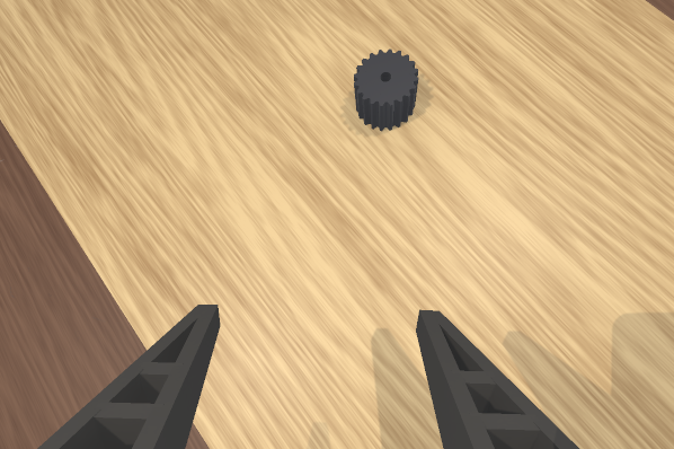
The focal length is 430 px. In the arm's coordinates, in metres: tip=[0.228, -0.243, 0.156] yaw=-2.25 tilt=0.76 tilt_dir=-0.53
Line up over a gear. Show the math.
Gear: pixel (386, 89)
Going straight down, the gripper lands at: (348, 341)
Error right in the image ≈ 0.019 m
Error up in the image ≈ 0.121 m
Image right, in the arm's axes = (cos(yaw), sin(yaw)) = (cos(-2.25), sin(-2.25)) = (-0.628, -0.778)
Image up, in the arm's axes = (-sin(yaw), cos(yaw)) = (0.778, -0.628)
Move = error right · image right + error up · image up = 0.019 · (-0.628, -0.778) + 0.121 · (0.778, -0.628) = (0.082, -0.091) m
Goal = tip + move = (0.228, -0.243) + (0.082, -0.091) = (0.310, -0.334) m
Length of the move = √(0.082² + (-0.091)²) = 0.122 m
Already lined up (within 0.02 m)? 0.122 ≥ 0.02, so no
